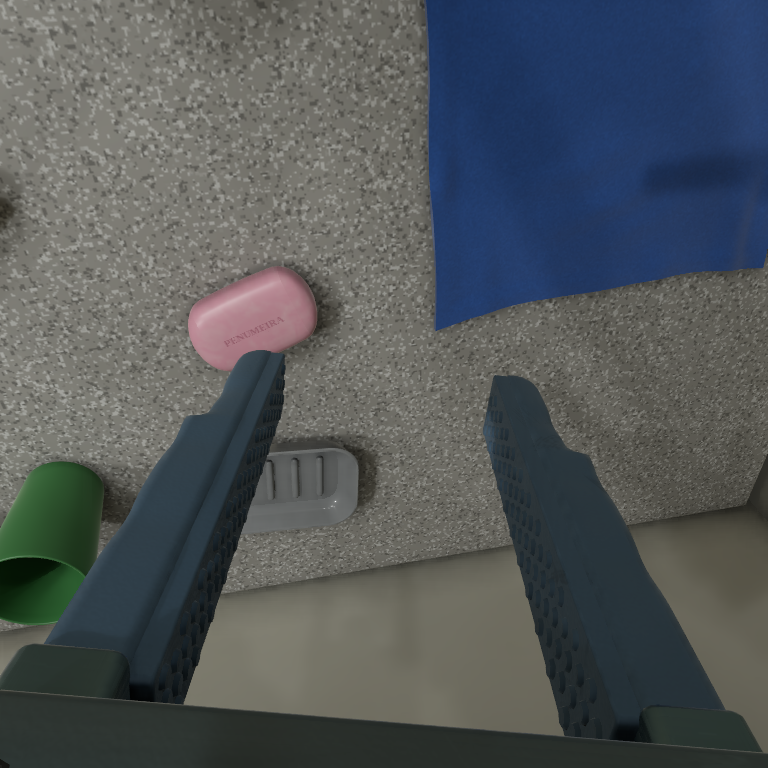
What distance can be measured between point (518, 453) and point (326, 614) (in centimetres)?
52.3

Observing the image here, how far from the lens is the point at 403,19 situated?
364mm

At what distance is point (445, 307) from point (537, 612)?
37.8 cm

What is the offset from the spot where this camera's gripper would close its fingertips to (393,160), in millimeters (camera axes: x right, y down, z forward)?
(5, -144, 241)

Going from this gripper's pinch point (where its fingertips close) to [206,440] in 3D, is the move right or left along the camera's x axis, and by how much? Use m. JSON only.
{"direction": "left", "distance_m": 0.034}

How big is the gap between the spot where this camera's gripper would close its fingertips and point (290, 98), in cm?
27.5

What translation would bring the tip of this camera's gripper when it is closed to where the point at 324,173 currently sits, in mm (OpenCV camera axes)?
(-38, -135, 238)

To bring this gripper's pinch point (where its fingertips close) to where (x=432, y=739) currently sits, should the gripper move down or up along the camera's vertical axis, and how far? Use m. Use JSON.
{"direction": "down", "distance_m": 0.030}

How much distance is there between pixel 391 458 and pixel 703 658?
1.056 feet

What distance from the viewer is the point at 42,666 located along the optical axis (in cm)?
6.9

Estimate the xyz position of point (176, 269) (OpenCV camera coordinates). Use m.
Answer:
(-0.137, -0.076, 0.426)

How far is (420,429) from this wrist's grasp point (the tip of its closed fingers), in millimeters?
382

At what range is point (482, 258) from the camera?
1.499 feet

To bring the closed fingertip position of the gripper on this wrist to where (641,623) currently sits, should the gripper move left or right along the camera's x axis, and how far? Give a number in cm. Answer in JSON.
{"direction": "right", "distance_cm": 3.5}

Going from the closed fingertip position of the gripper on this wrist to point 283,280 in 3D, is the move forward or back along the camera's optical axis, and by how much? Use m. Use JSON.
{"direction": "forward", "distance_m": 0.250}

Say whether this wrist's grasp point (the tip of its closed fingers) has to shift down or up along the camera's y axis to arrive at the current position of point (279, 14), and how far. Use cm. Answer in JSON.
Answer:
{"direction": "up", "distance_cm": 20.4}

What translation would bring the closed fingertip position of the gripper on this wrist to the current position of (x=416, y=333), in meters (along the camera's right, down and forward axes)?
(0.024, -0.041, 0.321)

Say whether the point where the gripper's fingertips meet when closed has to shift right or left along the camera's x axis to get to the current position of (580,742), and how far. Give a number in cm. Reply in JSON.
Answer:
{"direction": "right", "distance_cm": 1.8}

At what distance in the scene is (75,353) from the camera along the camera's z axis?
1.471 ft

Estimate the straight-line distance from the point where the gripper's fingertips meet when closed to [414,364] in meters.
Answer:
0.339
